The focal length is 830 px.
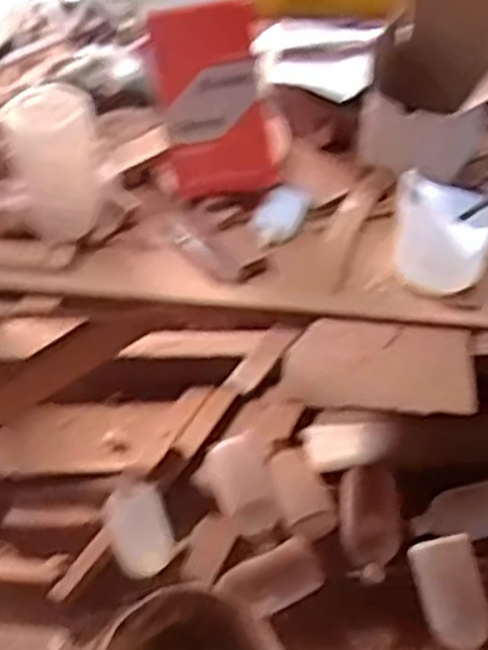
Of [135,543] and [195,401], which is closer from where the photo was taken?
[135,543]

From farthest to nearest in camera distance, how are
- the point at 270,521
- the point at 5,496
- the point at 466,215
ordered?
1. the point at 5,496
2. the point at 270,521
3. the point at 466,215

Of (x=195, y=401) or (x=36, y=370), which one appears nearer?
(x=36, y=370)

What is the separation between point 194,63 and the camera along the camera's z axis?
0.934 meters

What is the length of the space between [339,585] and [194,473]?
0.340m

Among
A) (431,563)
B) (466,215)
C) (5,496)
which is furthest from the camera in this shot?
(5,496)

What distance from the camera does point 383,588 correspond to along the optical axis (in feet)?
4.444

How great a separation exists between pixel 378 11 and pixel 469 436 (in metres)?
0.750

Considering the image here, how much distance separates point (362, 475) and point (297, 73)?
2.237ft

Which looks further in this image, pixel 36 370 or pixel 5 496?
pixel 5 496

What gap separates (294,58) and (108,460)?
87.2 centimetres

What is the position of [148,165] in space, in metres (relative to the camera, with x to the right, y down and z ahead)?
(-0.118, -0.196, 1.044)

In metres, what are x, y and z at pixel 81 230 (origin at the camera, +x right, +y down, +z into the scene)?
(-0.191, -0.111, 0.988)

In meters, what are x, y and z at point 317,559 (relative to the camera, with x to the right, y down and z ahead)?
(0.123, 0.393, 1.375)

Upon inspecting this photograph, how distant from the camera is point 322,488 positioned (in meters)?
1.478

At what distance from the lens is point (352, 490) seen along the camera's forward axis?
1416 millimetres

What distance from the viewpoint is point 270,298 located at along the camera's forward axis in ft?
2.910

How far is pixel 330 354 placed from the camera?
4.756 feet

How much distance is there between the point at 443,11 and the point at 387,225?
10.22 inches

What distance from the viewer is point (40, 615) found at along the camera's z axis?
4.529 feet

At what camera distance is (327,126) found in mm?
1086

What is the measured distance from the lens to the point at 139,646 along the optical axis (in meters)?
1.169

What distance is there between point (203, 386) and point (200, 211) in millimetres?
754
